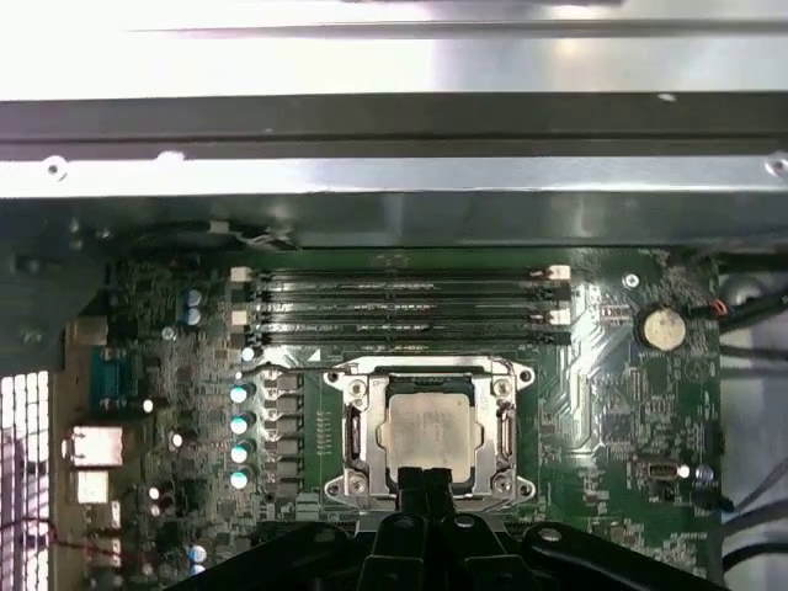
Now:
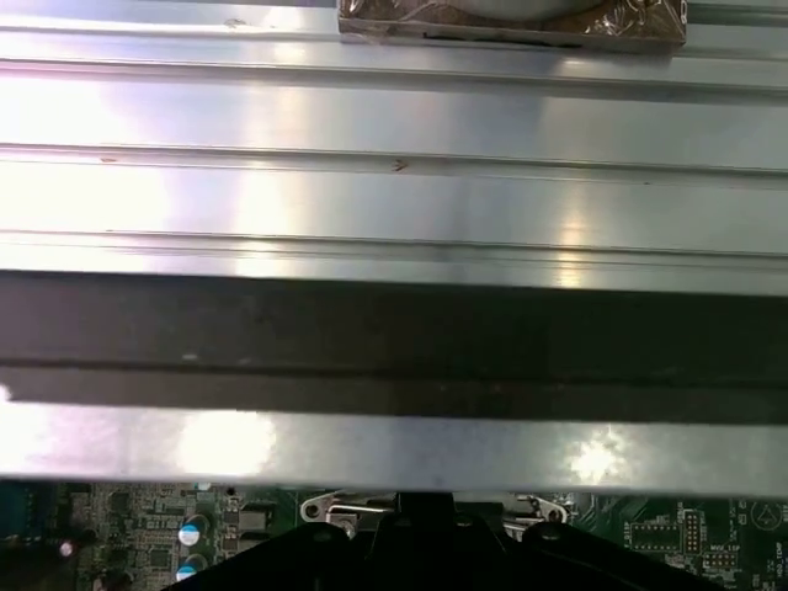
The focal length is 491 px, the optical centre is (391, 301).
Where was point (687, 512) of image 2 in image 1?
[632, 370]
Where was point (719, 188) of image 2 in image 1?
hidden
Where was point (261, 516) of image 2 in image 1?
[293, 381]
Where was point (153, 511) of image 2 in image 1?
[209, 381]
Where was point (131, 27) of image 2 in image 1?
out of view
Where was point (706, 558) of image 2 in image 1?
[647, 406]
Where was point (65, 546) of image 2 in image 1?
[147, 402]
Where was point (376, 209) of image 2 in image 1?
hidden
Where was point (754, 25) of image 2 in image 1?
out of view
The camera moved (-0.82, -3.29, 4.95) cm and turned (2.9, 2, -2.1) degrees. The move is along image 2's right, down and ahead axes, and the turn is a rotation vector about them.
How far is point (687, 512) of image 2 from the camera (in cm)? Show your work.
In image 1: (632, 370)
Lens distortion: small
With the camera's turn undone = (632, 370) rotated by (-2.9, -2, 2.1) degrees = (610, 403)
Disparity in y = 403 − 512 = -109 px
Pixels from centre = 403 − 301 = 102 px
Depth = (focal length × move down − pixels from centre × move ahead) ÷ disparity = (491 × (-3.29) − 102 × 4.95) ÷ (-109) = (-1615.39 − 504.9) ÷ (-109) = -2120.29 ÷ (-109) = 19.5 cm
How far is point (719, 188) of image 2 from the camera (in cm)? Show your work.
In image 1: hidden, so can't triangulate
Depth by eye ≈ 22.6 cm
